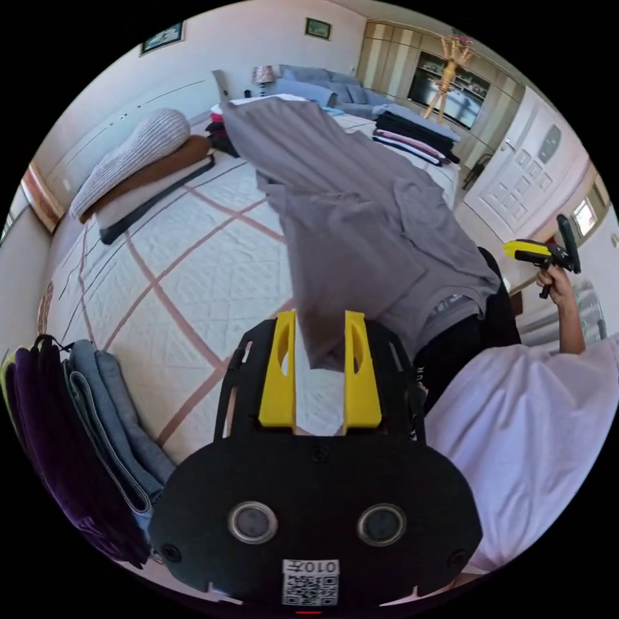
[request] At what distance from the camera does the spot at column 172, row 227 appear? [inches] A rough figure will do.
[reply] About 11 inches
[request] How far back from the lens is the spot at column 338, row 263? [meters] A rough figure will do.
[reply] About 0.26 meters
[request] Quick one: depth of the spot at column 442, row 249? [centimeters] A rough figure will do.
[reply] About 32 centimeters
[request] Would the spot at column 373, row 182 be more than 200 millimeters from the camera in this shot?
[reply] Yes
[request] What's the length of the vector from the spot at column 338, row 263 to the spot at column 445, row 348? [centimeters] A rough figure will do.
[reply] About 26 centimeters
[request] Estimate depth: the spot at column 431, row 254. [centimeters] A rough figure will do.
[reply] About 31 centimeters
